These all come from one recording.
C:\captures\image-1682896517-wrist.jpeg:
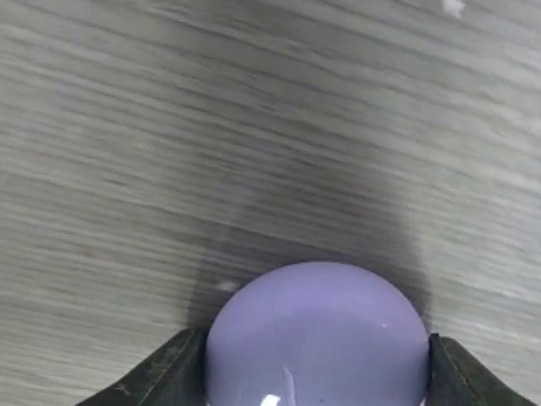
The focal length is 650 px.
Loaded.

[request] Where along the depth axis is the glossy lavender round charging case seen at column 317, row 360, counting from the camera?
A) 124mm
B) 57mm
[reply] A
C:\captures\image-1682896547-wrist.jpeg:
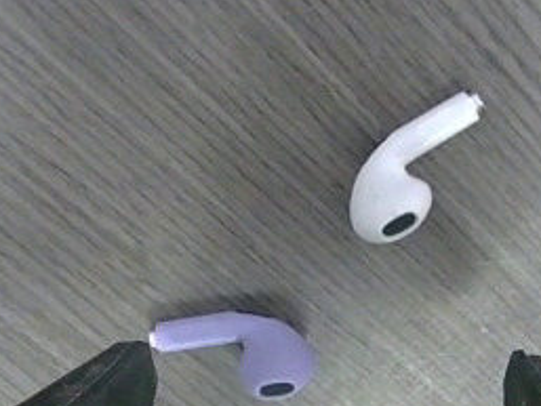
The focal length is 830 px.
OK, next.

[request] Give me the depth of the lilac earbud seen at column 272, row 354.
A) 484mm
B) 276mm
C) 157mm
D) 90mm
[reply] C
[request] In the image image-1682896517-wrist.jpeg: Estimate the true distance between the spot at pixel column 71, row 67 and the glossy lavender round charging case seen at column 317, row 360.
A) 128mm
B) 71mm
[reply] B
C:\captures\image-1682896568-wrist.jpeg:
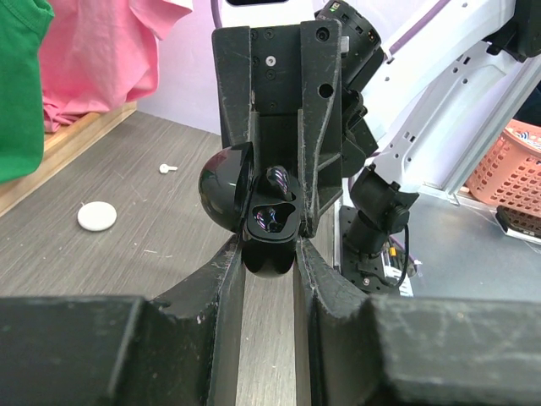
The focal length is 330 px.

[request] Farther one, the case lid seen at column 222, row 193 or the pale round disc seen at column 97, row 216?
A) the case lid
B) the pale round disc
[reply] B
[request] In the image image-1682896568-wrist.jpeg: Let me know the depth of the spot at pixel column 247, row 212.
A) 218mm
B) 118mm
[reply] B
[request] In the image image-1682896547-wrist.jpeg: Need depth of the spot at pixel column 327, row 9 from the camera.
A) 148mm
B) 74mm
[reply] A
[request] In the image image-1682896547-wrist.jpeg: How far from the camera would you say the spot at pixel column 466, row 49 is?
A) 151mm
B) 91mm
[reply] A
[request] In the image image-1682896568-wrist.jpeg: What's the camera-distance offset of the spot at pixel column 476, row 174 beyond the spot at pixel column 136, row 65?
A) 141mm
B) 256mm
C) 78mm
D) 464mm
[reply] B
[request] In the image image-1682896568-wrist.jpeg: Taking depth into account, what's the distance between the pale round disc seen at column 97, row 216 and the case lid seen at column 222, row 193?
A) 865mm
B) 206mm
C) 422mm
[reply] C
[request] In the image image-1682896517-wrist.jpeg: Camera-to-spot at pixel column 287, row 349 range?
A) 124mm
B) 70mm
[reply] A
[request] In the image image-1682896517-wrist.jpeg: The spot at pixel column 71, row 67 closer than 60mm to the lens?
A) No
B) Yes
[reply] A
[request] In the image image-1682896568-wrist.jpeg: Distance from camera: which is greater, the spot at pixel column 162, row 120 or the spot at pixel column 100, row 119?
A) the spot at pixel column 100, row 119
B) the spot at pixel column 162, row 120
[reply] B
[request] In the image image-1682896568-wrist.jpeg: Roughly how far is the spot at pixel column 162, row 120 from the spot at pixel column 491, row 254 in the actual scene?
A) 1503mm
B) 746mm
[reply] B
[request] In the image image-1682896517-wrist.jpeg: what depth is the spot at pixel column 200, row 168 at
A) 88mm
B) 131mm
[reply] B
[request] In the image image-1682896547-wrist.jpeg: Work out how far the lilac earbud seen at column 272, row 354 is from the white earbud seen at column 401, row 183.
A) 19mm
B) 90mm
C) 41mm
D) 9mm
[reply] C
